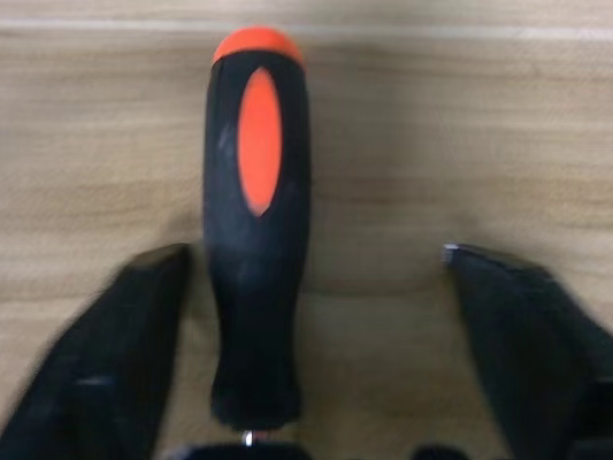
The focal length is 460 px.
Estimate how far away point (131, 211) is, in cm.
11.4
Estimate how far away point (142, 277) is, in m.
0.086
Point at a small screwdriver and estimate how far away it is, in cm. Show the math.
Location: (255, 231)
Edge pixels: (257, 29), (257, 430)
Apparent span = 430 − 29 = 401 px
True span ≈ 8.5 cm
Depth = focal length × true span / apparent span = 460 × 8.5 / 401 = 9.8 cm
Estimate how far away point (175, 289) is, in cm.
9.8
